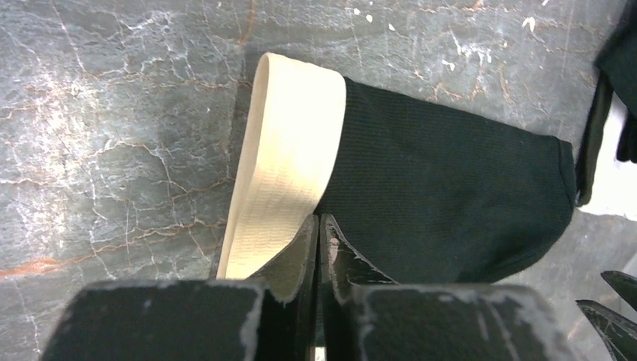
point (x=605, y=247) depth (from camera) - 0.352 meters
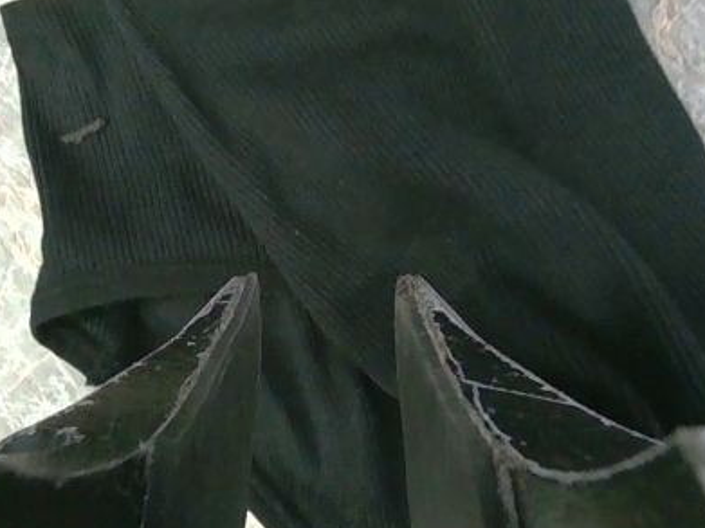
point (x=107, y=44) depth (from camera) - 0.203 meters
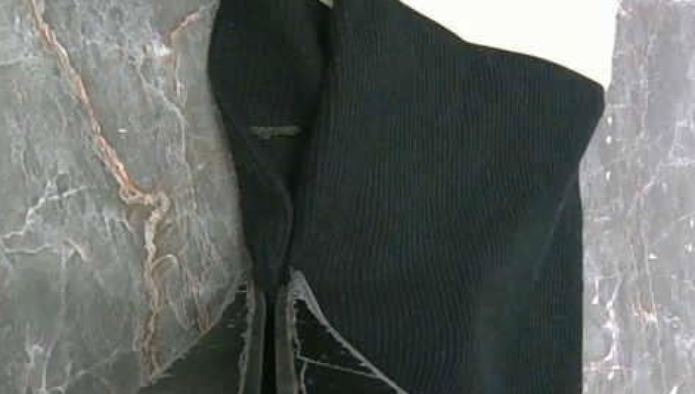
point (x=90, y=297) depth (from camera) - 0.129 meters
